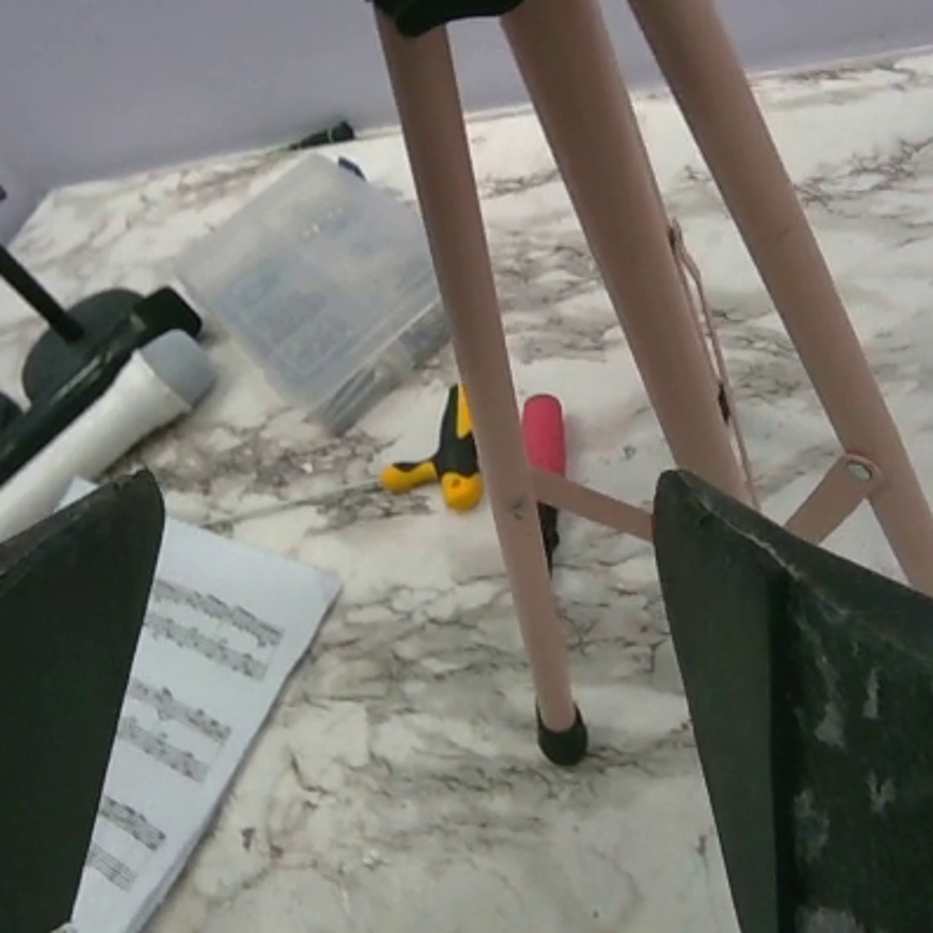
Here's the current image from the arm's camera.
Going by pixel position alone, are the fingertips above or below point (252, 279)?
below
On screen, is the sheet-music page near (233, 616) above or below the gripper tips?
below
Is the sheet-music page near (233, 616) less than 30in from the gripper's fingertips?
yes
